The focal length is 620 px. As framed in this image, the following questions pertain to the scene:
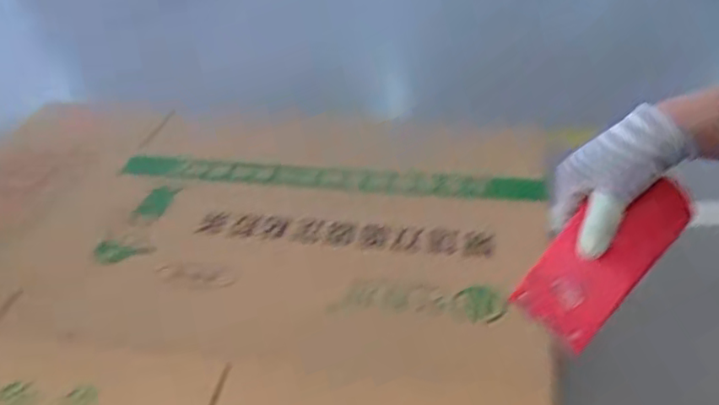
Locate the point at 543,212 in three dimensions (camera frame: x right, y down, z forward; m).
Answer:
(0.361, 0.019, 1.223)

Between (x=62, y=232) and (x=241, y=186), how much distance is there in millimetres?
412

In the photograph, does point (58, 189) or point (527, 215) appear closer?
point (527, 215)

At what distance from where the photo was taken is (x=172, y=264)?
121.9 cm

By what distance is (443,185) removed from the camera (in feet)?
4.312

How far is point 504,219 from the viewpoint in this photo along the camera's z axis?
1.235m

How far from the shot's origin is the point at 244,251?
1.255m

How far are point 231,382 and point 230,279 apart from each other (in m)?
0.360

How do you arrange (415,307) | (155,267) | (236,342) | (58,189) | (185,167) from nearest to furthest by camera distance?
(236,342)
(415,307)
(155,267)
(58,189)
(185,167)

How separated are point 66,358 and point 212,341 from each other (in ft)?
0.649

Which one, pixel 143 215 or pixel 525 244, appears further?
pixel 143 215

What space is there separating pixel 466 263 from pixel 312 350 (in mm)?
364

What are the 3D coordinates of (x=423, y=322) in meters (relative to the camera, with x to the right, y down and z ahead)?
(0.109, 0.206, 1.071)

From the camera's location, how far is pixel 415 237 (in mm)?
1247

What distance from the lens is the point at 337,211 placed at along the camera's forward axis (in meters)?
1.328

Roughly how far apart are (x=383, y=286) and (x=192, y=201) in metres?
0.506

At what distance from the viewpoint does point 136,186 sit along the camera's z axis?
1.447 meters

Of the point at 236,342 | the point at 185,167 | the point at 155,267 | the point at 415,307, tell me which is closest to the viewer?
the point at 236,342

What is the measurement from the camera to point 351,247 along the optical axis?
1235 mm

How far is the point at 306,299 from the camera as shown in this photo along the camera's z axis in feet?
3.643

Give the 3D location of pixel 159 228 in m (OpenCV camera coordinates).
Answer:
(-0.422, 0.054, 1.315)

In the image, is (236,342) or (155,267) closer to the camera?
(236,342)

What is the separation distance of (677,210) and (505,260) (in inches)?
26.20
